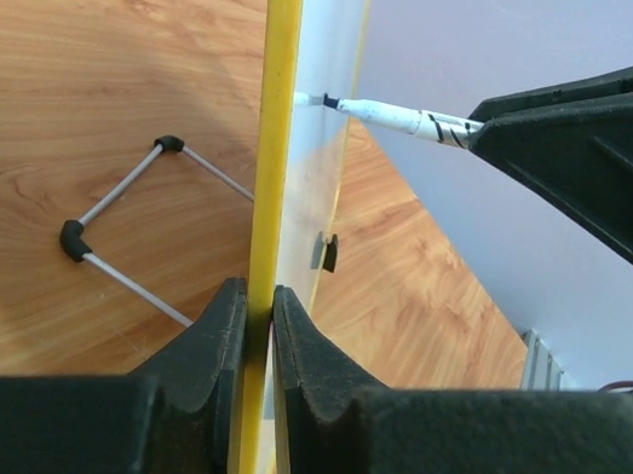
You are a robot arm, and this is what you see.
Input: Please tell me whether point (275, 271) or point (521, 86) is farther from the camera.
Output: point (521, 86)
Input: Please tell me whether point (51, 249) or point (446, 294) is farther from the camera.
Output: point (446, 294)
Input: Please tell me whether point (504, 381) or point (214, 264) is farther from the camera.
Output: point (504, 381)
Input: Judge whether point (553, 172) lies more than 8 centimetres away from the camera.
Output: yes
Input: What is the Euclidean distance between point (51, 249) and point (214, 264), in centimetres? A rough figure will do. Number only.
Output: 12
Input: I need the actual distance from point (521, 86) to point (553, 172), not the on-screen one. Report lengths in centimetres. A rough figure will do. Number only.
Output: 64
